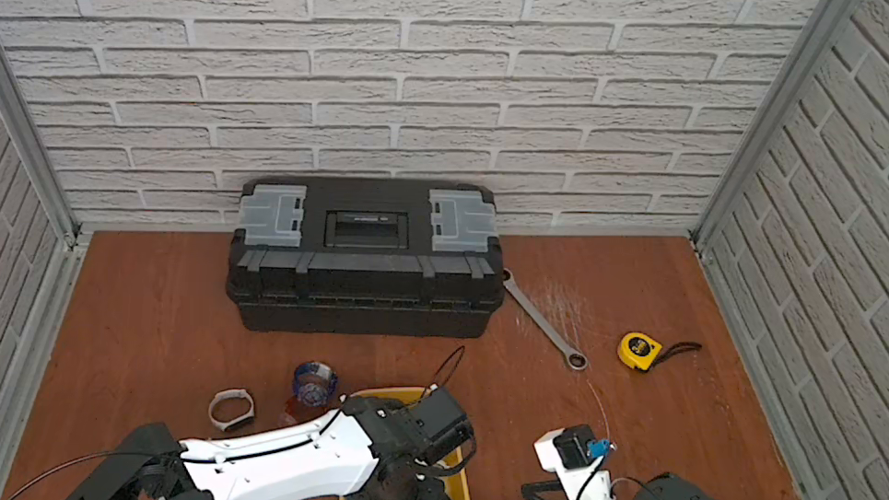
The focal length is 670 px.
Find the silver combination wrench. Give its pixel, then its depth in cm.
(576, 360), 105.4 cm
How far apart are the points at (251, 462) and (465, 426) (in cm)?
26.8
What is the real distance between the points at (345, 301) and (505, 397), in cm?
28.6
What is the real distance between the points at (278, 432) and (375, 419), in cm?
10.8
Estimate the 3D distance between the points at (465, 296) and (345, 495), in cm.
46.0
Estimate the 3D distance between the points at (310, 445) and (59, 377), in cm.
63.5
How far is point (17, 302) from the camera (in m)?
1.10
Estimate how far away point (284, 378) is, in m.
1.04
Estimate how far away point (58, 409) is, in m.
1.00
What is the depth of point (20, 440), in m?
0.97
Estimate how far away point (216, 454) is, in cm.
50.1
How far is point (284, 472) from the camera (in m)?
0.54
